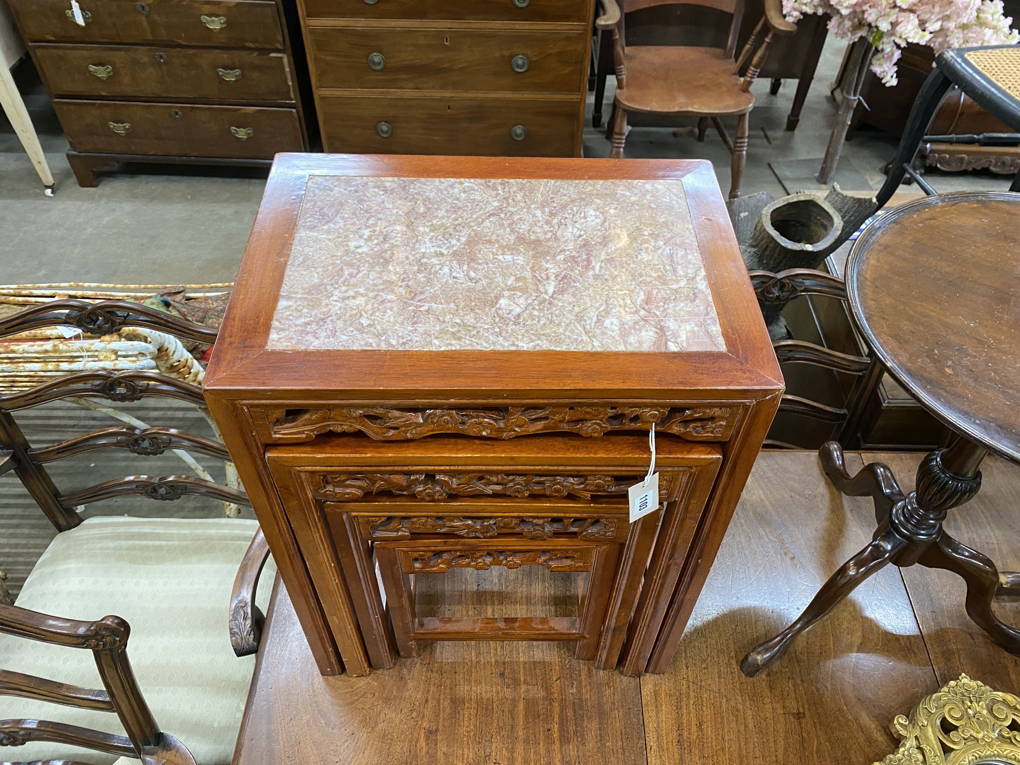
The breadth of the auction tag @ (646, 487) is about 2.7 centimeters.
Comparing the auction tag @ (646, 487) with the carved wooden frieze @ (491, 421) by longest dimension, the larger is the carved wooden frieze.
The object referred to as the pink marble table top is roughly 42.0 centimeters long.
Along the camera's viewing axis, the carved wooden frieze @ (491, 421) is 81.8 centimeters out.
